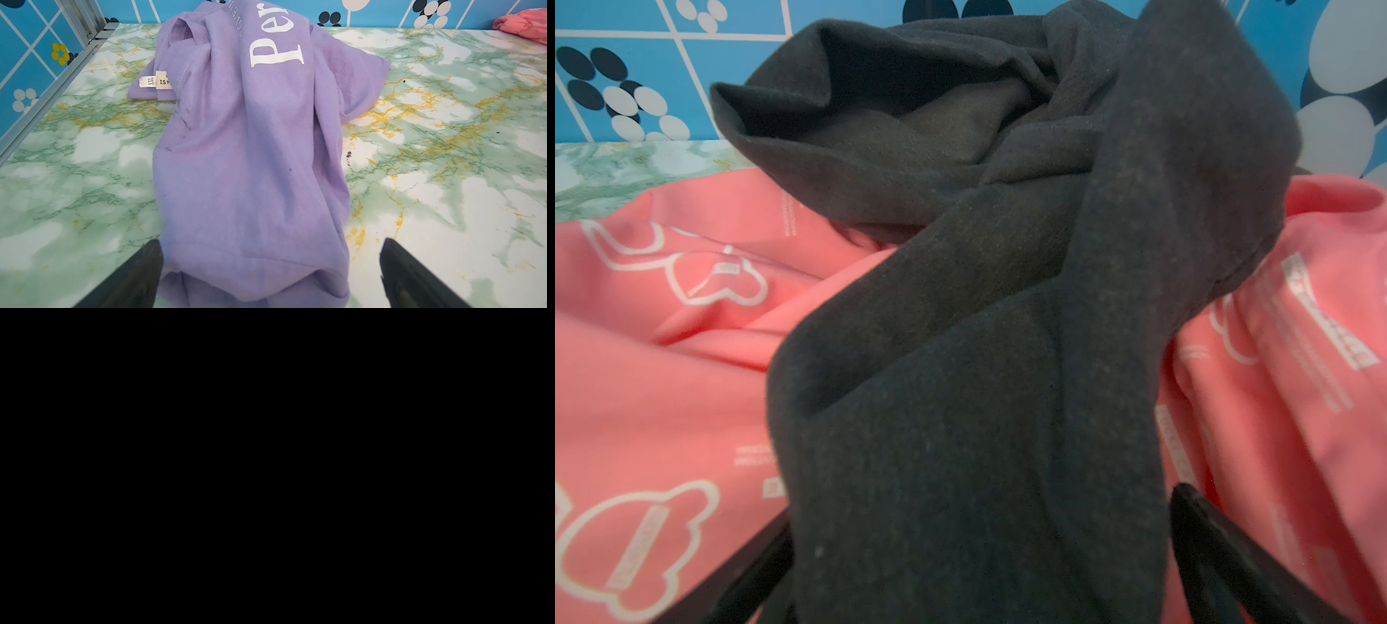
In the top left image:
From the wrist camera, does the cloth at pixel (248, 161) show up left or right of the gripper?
Left, as far as I can tell.
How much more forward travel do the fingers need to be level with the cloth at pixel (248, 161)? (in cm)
Still 6.5 centimetres.
